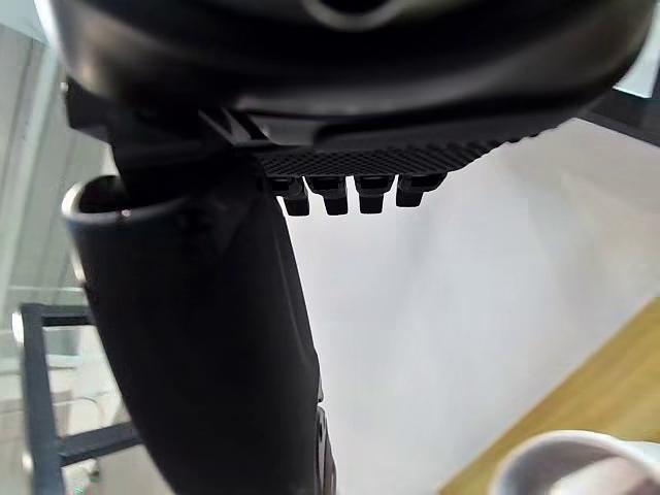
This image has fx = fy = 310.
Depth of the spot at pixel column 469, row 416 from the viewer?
26.5 cm.

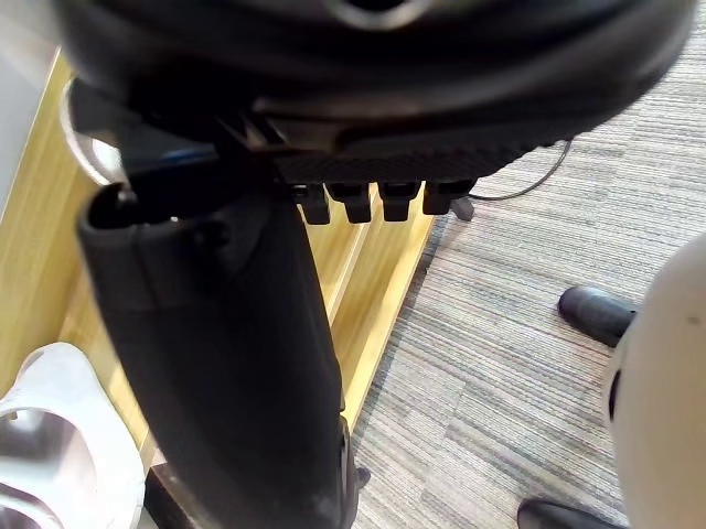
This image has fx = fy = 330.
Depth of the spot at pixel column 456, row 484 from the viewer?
53.9 cm.

